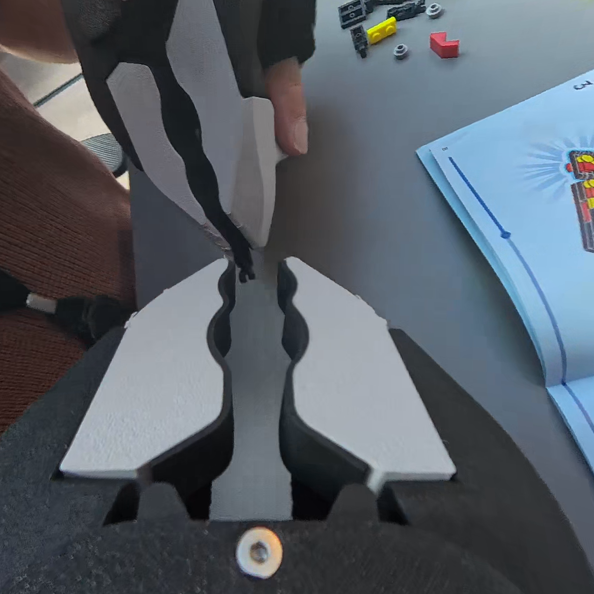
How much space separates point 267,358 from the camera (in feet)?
0.626

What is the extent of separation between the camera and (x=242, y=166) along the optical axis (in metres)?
0.134

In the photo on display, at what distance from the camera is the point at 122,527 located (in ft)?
0.163

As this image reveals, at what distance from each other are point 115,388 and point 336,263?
0.460 feet

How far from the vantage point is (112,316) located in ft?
0.695

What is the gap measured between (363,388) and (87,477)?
0.054m

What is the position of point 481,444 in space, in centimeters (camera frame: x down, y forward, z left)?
(2.6, 7.2, -3.2)

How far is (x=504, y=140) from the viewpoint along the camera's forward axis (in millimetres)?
182

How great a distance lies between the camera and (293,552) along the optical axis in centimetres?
5.0

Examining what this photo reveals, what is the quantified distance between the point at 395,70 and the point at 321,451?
230 mm

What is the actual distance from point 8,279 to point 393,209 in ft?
0.639

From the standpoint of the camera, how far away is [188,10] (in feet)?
0.404

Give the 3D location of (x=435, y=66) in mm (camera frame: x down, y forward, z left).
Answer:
(-129, 218, -75)

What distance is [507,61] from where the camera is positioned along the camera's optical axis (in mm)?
204

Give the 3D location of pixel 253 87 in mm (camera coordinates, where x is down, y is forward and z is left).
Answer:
(-70, 124, 16)

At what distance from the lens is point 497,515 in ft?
0.202
